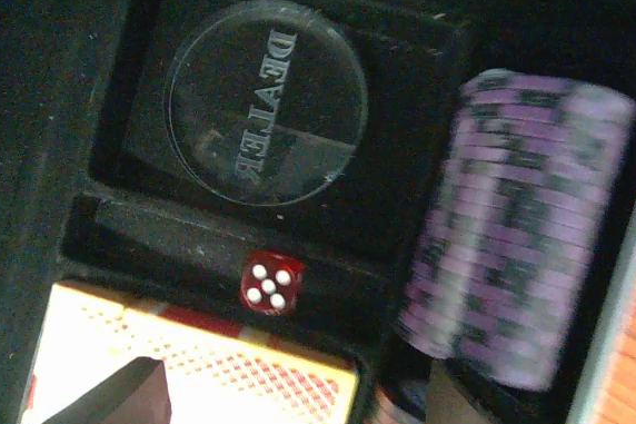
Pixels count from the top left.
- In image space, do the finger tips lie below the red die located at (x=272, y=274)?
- yes
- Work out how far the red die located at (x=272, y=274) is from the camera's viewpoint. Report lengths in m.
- 0.124 metres
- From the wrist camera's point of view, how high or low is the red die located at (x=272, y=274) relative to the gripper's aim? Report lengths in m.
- up by 0.006 metres
